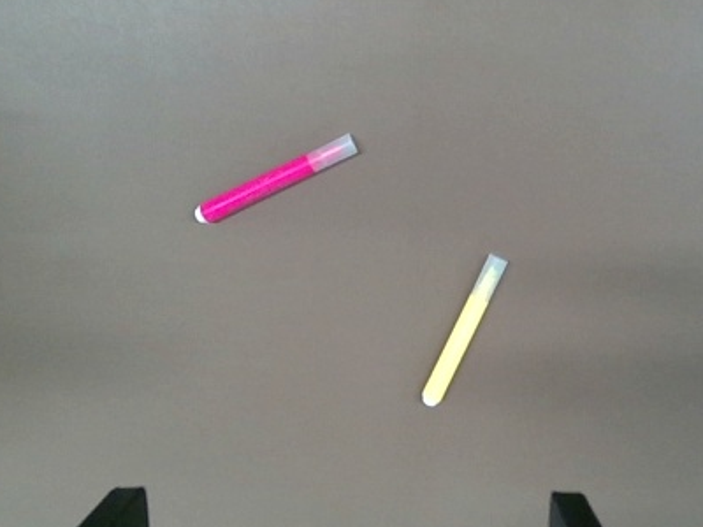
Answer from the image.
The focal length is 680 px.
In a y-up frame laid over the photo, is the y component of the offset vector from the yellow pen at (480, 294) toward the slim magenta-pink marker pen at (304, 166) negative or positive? positive
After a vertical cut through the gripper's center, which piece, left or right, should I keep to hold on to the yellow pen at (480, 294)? right
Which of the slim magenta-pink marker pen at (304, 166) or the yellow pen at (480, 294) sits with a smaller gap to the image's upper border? the slim magenta-pink marker pen
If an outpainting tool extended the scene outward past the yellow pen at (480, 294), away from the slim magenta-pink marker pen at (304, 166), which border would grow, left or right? right
